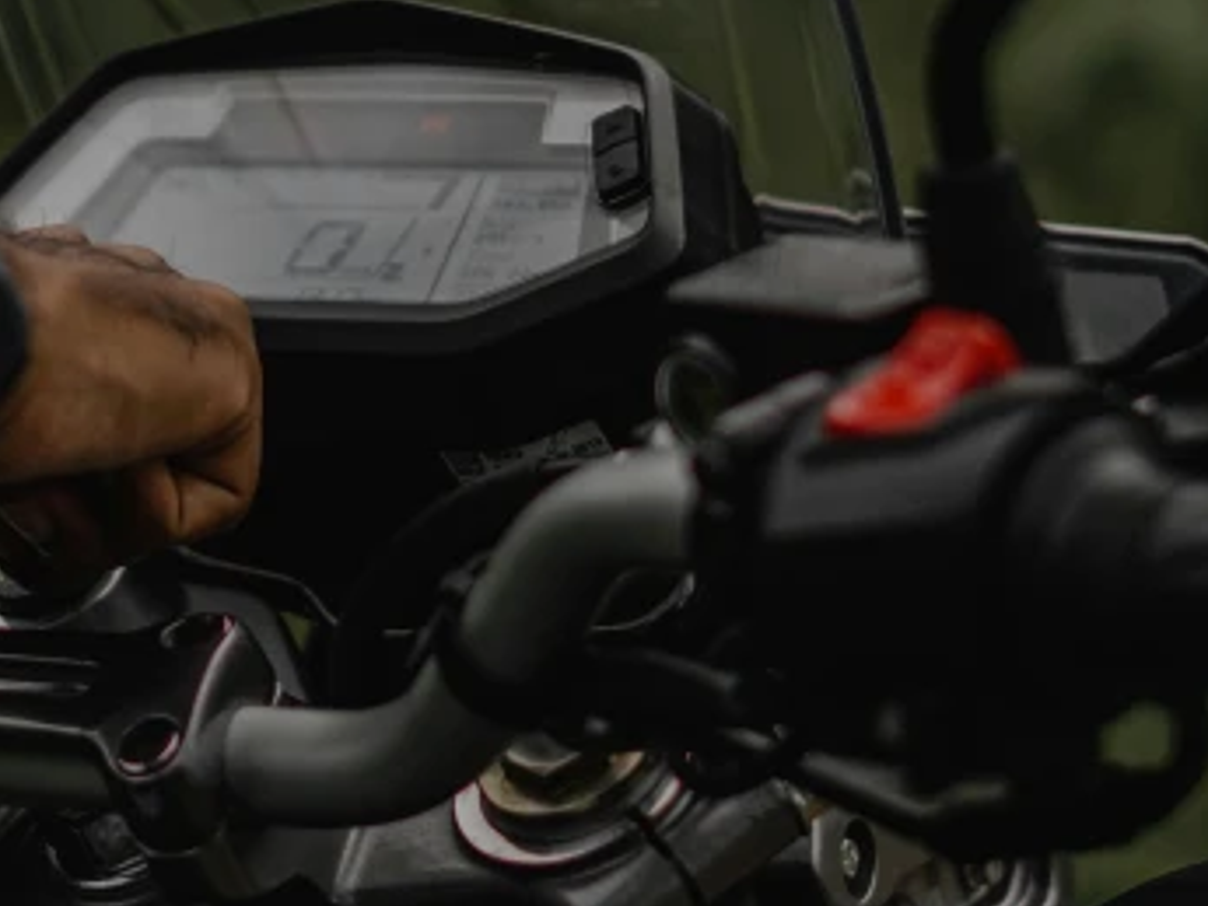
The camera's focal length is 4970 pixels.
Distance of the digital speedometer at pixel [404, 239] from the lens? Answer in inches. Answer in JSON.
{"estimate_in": 47.3}
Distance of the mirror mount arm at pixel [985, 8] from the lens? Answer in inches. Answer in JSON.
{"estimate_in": 37.6}
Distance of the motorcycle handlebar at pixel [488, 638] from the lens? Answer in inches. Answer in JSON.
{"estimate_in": 39.4}
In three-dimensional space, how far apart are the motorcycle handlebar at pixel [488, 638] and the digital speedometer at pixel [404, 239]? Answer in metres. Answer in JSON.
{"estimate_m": 0.214}
